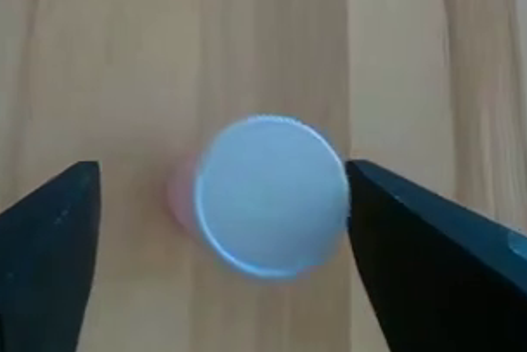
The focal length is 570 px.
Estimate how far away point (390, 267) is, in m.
0.090
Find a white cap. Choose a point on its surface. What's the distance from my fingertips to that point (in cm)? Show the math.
Where the fingertips would meet: at (239, 198), depth ≈ 10.9 cm
White cap: at (273, 196), depth ≈ 10.5 cm
Forward = object depth - fingertip depth = 10.5 - 10.9 = -0.4 cm
Right of the fingertips ≈ 0.6 cm
Down from the fingertips ≈ -0.1 cm
Total distance = √(forward² + right² + down²) = √((-0.4)² + 0.6² + (-0.1)²) = 0.7 cm
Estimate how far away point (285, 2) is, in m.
0.165
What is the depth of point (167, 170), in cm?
15.4
